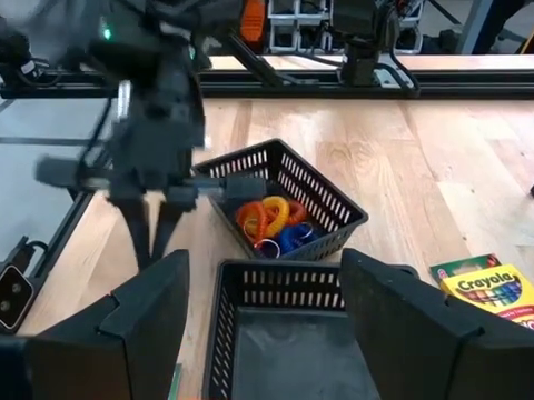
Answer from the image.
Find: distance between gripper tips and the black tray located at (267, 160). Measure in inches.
13.3in
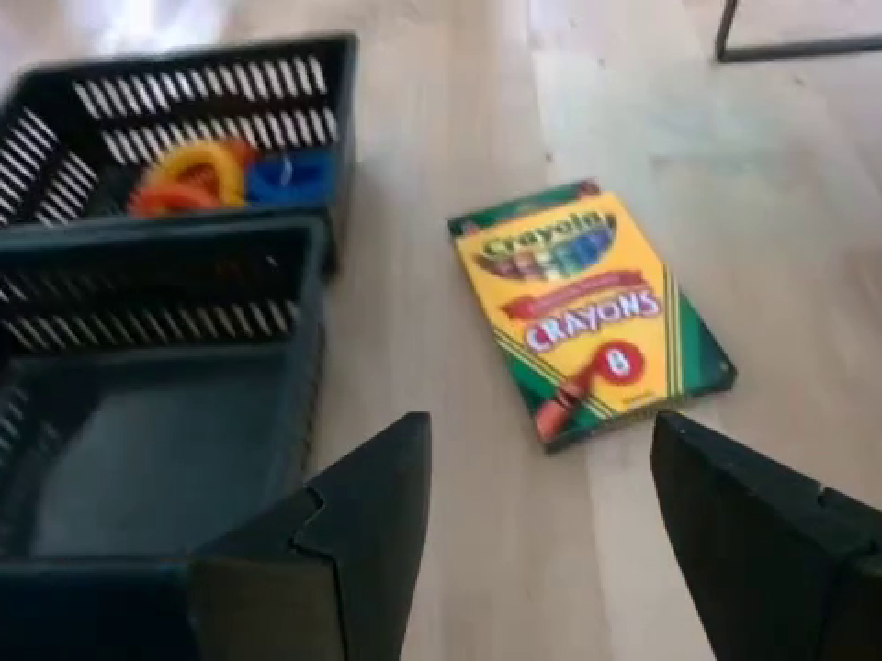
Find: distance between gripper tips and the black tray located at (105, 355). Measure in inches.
8.1in
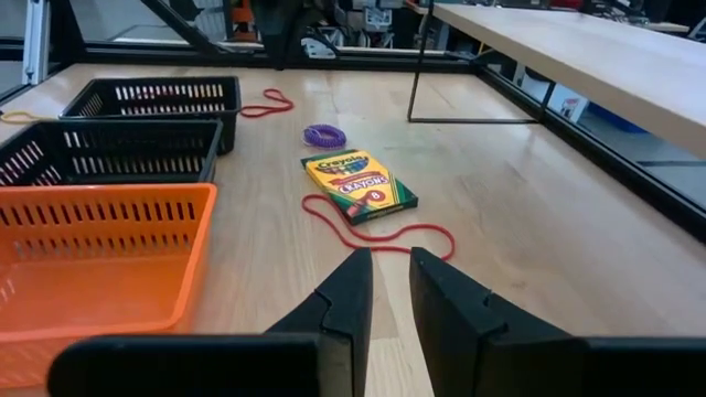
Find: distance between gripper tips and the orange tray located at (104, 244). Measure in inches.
9.1in
